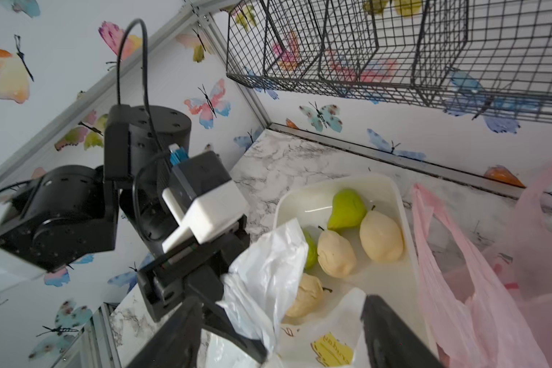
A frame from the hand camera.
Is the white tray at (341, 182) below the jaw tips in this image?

no

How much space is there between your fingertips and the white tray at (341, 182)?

0.427m

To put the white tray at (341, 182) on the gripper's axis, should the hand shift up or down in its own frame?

down

